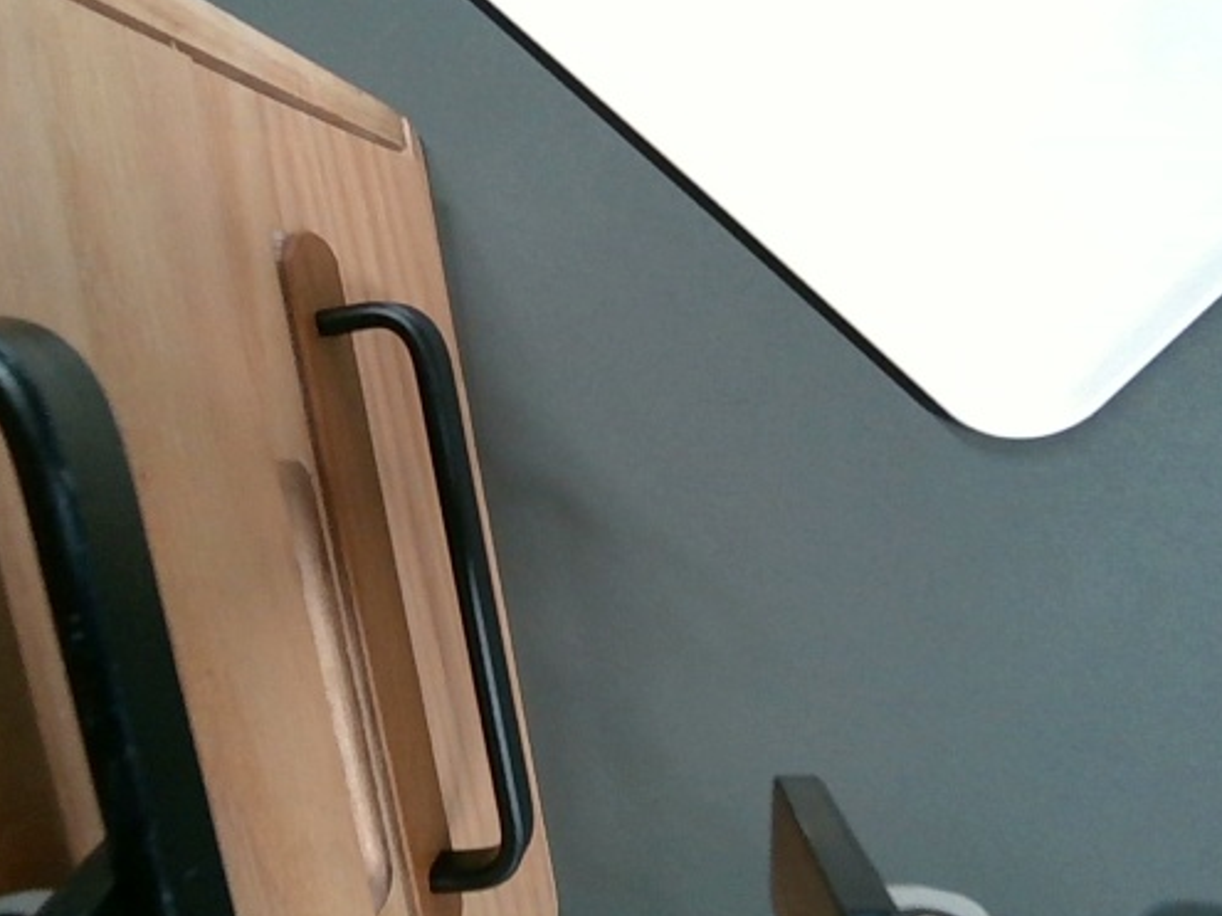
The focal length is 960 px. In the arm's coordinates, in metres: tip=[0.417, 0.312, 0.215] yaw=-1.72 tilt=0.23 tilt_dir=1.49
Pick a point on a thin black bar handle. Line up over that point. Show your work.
Thin black bar handle: at (462, 867)
Where the gripper would land: (653, 518)
Gap right in the picture ≈ -0.039 m
Gap up in the picture ≈ -0.078 m
Picture right, in the arm's axes = (cos(yaw), sin(yaw)) = (cos(-1.72), sin(-1.72)) = (-0.149, -0.989)
Picture up, in the arm's axes = (-sin(yaw), cos(yaw)) = (0.989, -0.149)
Move = gap right × picture right + gap up × picture up = -0.039 × (-0.149, -0.989) + (-0.078) × (0.989, -0.149) = (-0.071, 0.050) m
New position = tip + move = (0.417, 0.312) + (-0.071, 0.050) = (0.346, 0.362) m
Length of the move = √((-0.071)² + 0.050²) = 0.087 m
Lined up before the move (within 0.02 m)? 0.087 ≥ 0.02, so no
